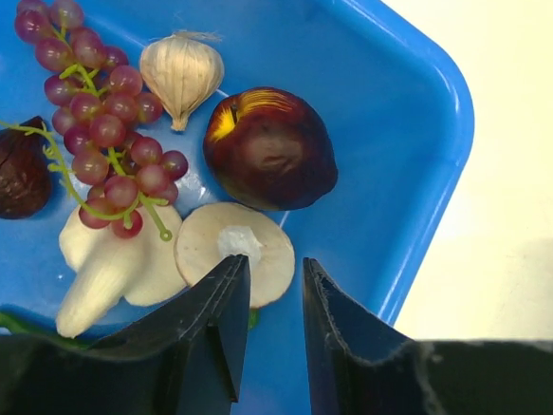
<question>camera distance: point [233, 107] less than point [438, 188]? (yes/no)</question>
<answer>No.</answer>
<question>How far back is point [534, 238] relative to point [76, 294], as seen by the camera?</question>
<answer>Roughly 141 mm.</answer>
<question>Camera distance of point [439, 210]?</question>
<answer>Roughly 198 mm.</answer>
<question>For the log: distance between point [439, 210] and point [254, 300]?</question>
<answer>Roughly 117 mm.</answer>
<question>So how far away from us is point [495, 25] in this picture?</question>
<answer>Roughly 360 mm.</answer>
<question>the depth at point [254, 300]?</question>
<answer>Roughly 244 mm.</answer>
